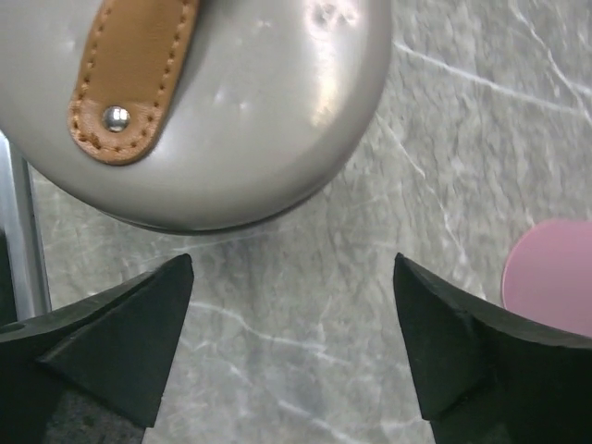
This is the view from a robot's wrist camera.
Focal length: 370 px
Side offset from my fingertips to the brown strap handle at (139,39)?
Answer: 30 mm to the left
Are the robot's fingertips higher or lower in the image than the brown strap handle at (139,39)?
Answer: lower
